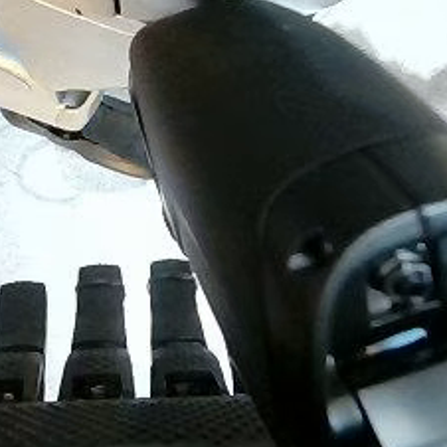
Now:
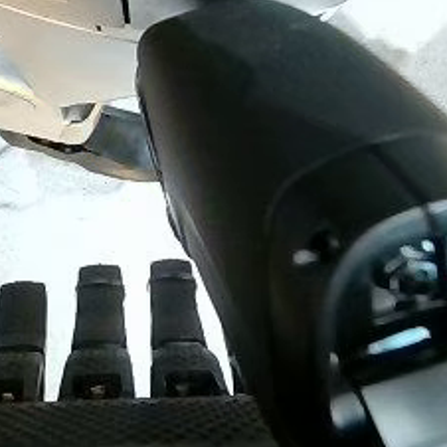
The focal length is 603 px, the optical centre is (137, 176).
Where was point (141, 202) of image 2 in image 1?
[138, 198]
